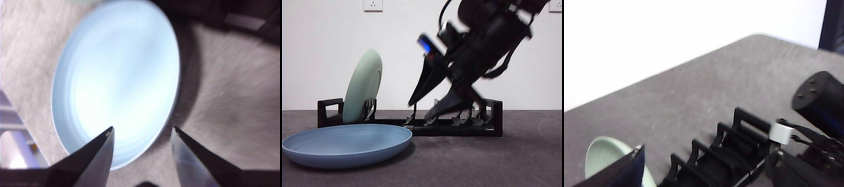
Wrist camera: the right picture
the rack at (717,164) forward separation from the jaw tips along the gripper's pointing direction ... 31 centimetres
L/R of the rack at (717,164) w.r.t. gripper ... right
